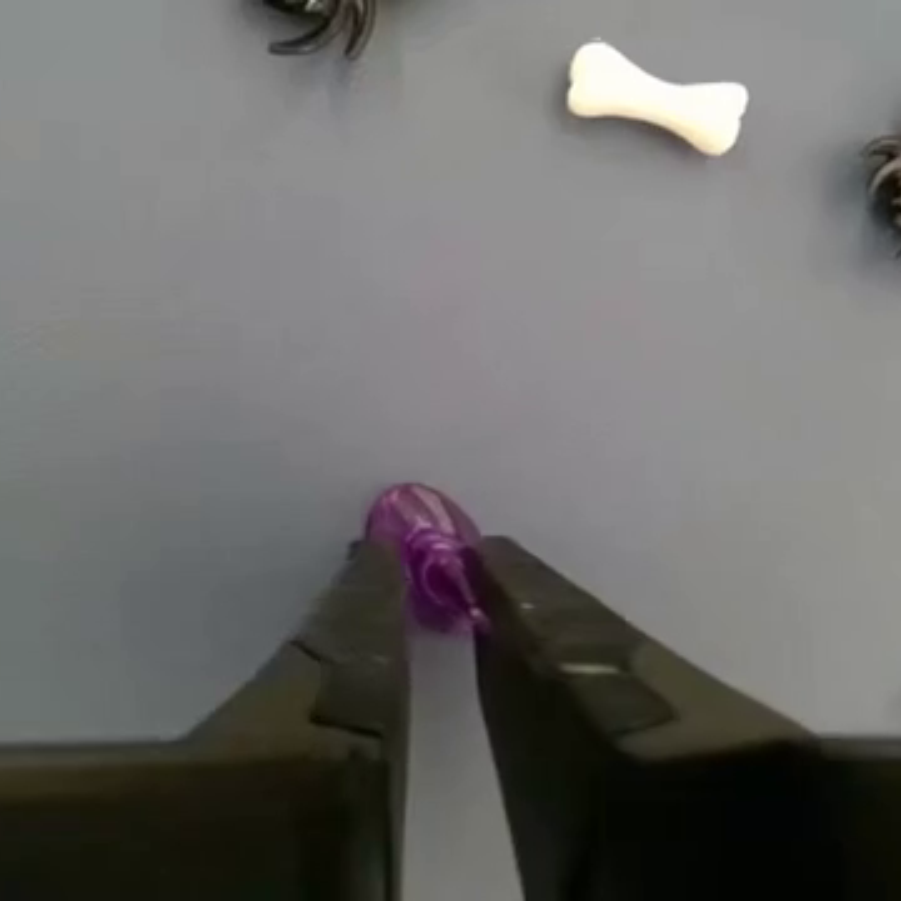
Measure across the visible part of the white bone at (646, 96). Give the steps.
True size ≈ 2.5 cm
Edge pixels: (571, 73), (739, 124)
Apparent size = √((739 - 571)² + (124 - 73)²) = 176 px
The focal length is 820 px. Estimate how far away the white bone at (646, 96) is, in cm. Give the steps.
Distance from the camera = focal length · true size / apparent size = 820 · 2.5 / 176 = 11.6 cm
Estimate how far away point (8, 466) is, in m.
0.100
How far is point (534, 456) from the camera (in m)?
0.112
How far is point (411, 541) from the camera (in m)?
0.109
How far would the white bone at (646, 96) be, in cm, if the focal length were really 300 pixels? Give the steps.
Distance from the camera = focal length · true size / apparent size = 300 · 2.5 / 176 = 4.3 cm
